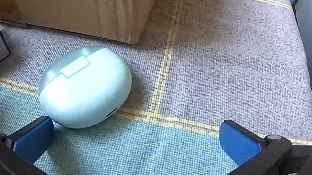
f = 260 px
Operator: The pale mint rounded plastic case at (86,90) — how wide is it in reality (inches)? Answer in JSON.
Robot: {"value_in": 2.3}
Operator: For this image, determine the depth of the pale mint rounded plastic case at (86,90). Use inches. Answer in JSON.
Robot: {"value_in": 5.6}
